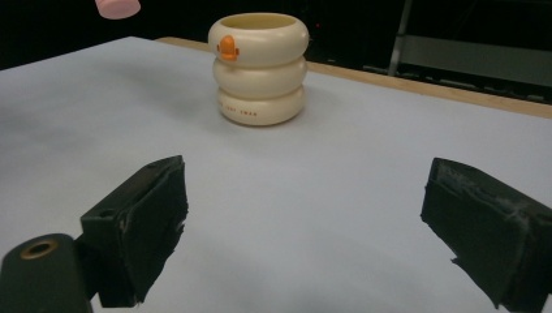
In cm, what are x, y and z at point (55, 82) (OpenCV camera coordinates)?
(-32.7, -10.9, 41.6)

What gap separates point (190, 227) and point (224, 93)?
15.5 cm

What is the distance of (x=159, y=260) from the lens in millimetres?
74

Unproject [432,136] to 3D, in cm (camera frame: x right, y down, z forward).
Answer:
(16.2, -2.0, 29.1)

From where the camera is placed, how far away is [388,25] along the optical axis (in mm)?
1615

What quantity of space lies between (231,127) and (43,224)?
7.08 inches

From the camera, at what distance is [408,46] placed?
1.544 m

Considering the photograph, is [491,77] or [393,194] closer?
[393,194]

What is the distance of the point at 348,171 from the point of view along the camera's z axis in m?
0.248

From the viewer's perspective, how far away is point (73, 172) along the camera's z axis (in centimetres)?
25.0

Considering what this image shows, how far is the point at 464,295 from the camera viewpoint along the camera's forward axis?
16.0 cm

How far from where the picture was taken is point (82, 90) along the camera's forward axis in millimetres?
392

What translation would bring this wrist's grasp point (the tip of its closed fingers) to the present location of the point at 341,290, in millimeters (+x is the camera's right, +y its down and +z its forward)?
(30, 71, 51)

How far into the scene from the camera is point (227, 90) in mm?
291

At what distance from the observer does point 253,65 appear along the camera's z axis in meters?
0.266

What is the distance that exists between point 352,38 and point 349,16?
12.6 cm

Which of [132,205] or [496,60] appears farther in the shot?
[496,60]

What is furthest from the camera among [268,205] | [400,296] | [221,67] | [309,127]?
[309,127]

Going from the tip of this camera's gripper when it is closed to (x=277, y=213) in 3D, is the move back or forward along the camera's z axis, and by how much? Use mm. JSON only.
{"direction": "forward", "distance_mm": 98}

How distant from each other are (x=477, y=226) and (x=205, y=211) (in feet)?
0.581

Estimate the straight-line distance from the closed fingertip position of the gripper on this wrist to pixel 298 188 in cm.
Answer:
12.1

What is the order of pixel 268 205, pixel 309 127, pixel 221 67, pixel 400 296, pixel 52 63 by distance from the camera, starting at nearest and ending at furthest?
1. pixel 400 296
2. pixel 268 205
3. pixel 221 67
4. pixel 309 127
5. pixel 52 63

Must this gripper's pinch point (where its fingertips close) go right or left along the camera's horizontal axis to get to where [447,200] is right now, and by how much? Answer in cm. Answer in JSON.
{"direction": "right", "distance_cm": 4.0}

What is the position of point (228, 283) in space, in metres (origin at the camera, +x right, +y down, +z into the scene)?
(-0.028, 0.076, 0.167)

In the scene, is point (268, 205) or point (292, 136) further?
point (292, 136)

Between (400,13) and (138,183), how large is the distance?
181.3 cm

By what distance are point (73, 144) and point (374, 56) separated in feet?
5.855
